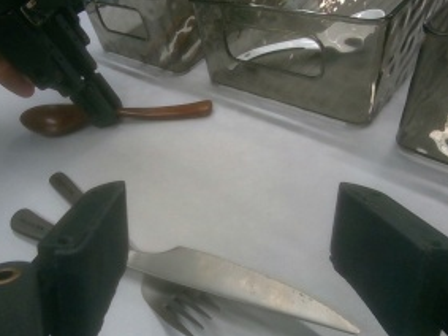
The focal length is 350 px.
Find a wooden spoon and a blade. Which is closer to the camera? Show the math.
Wooden spoon: pixel (53, 121), depth: about 30.9 cm
Blade: pixel (181, 265), depth: about 18.3 cm
Compare the depths: 18.3 < 30.9
Closer to the camera: blade
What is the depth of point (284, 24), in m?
0.224
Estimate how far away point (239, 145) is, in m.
0.257
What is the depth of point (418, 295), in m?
0.069
